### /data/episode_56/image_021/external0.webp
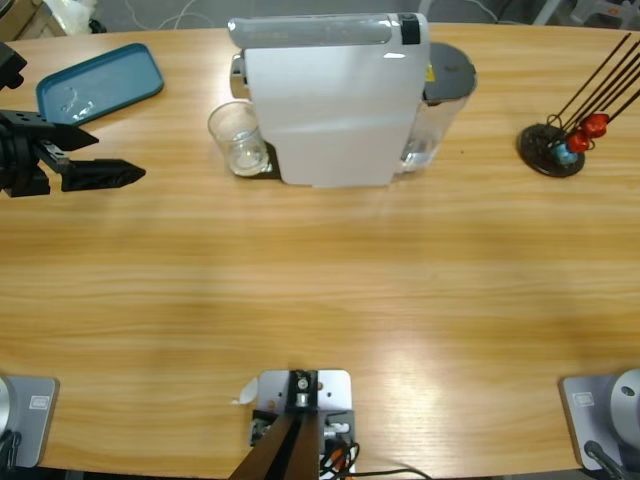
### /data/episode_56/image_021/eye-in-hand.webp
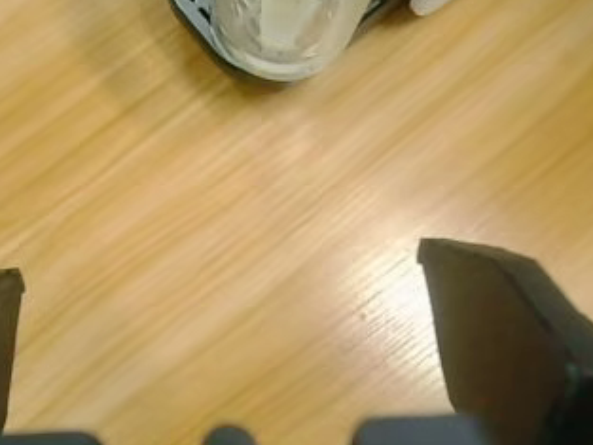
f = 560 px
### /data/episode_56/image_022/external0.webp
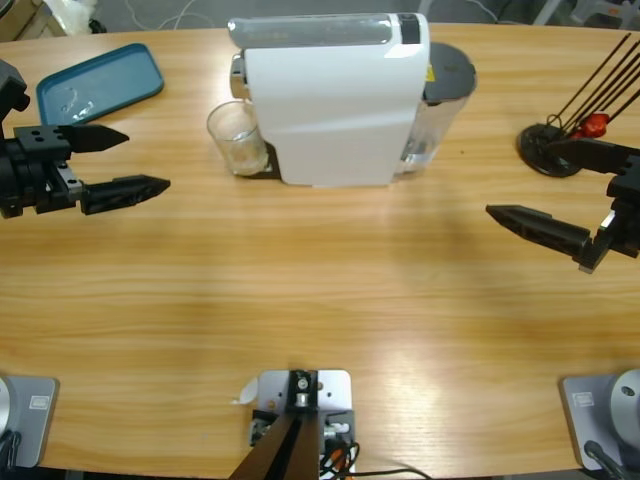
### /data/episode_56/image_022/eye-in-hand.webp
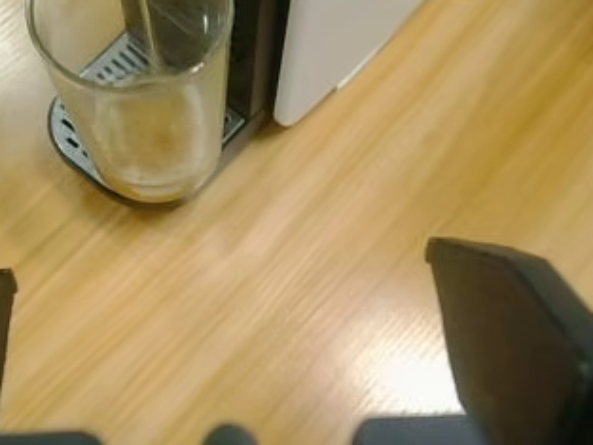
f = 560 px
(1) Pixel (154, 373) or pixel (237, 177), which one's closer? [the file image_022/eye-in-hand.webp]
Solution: Pixel (154, 373)
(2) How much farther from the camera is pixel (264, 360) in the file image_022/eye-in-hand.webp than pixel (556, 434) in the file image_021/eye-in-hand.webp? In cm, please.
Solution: 18.0 centimetres
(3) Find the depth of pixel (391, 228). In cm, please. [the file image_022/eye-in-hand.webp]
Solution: ~30.2 centimetres
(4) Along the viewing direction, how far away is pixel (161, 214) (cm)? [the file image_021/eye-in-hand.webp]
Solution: ~26.2 centimetres
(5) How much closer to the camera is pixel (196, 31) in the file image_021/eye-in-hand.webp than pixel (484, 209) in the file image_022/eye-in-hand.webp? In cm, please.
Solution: 4.7 centimetres
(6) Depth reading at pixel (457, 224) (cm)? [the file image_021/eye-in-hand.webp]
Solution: ~28.5 centimetres
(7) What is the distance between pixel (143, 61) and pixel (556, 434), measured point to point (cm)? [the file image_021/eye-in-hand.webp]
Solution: ~25.1 centimetres
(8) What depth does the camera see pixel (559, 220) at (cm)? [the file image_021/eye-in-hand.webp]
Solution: ~29.4 centimetres
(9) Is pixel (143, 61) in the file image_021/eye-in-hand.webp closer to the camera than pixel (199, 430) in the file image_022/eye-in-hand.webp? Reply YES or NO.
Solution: NO
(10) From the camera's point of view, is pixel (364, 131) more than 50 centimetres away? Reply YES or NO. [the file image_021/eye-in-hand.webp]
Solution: NO
